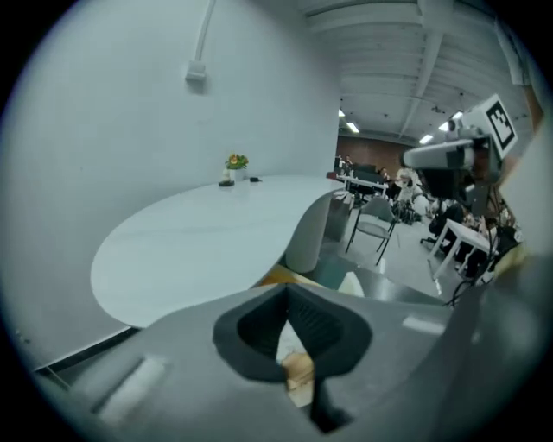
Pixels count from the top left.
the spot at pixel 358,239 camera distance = 190.5 cm
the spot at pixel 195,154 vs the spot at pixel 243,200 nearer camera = The spot at pixel 243,200
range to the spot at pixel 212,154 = 57.2 cm
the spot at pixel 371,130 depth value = 351.2 cm
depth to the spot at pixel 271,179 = 75.2 cm
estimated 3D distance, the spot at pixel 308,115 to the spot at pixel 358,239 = 186.5 cm
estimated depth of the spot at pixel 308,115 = 100.2 cm
